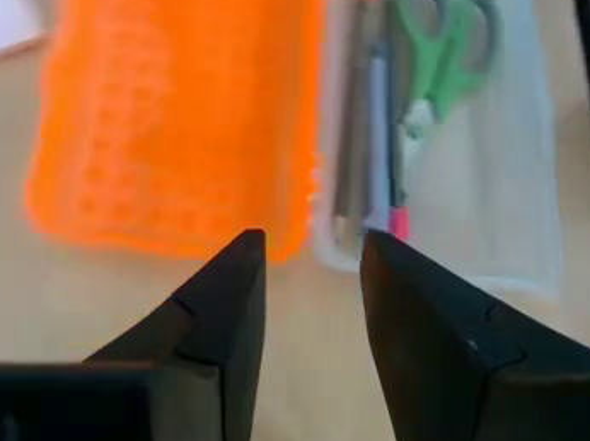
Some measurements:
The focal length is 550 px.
If a bug swapped left and right in a detector, which object would it wrongly call the left one, the orange perforated lid at (181, 84) or the green-handled scissors at (454, 31)?
(A) the orange perforated lid (B) the green-handled scissors

(B) the green-handled scissors

Ignoring the half of the frame that the green-handled scissors at (454, 31) is missing from, which half remains to look at, left or right?
(A) right (B) left

(A) right

Cutting the print down the middle and keeping only the left piece, would you still have most of the orange perforated lid at (181, 84)?
(A) yes (B) no

(A) yes

